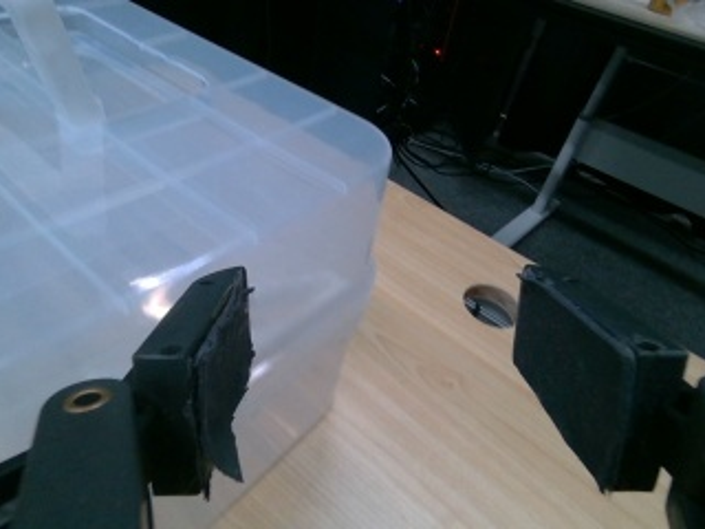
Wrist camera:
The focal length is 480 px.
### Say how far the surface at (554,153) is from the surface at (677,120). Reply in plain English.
About 49 cm apart.

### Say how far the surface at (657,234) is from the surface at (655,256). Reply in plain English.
About 15 cm apart.

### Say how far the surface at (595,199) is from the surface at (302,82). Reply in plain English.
About 118 cm apart.

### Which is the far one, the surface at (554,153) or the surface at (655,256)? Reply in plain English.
My answer is the surface at (554,153).

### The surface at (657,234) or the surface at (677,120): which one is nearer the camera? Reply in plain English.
The surface at (677,120) is nearer the lens.

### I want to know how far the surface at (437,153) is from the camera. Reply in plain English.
I'd say 192 cm.

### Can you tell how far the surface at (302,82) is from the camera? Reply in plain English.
Depth: 166 cm.

